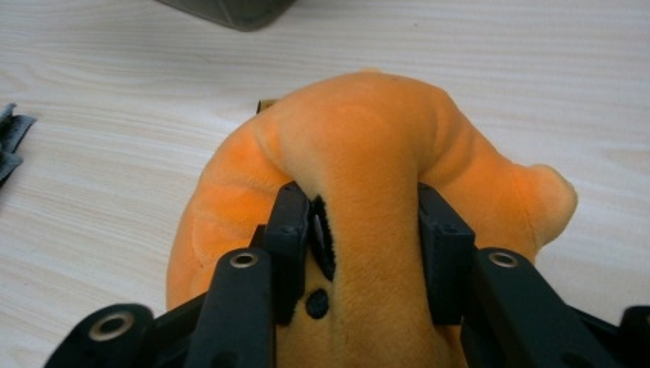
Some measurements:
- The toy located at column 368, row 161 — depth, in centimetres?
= 8.2
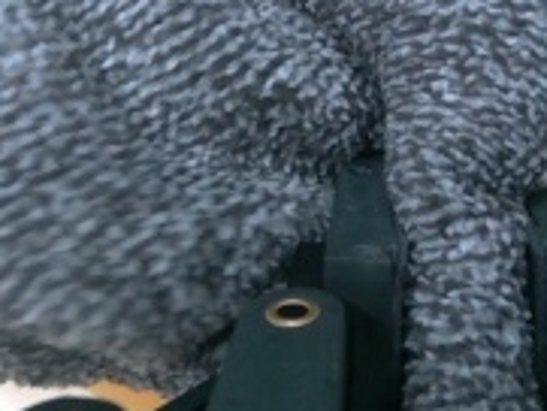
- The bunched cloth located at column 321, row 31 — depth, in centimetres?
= 9.2
